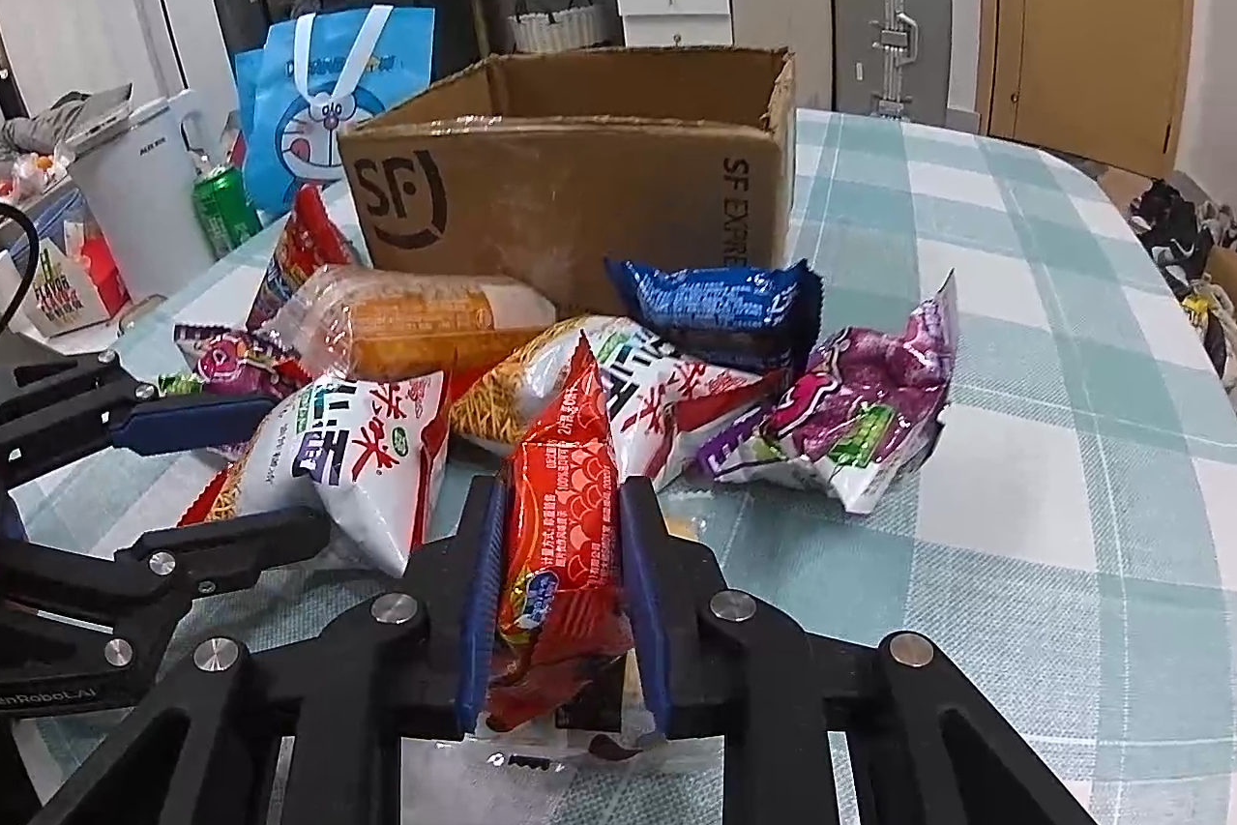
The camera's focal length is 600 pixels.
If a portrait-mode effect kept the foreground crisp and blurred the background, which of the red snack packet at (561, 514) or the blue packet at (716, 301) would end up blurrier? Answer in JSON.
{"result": "the blue packet"}
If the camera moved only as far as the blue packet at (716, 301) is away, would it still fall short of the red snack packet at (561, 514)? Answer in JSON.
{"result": "no"}
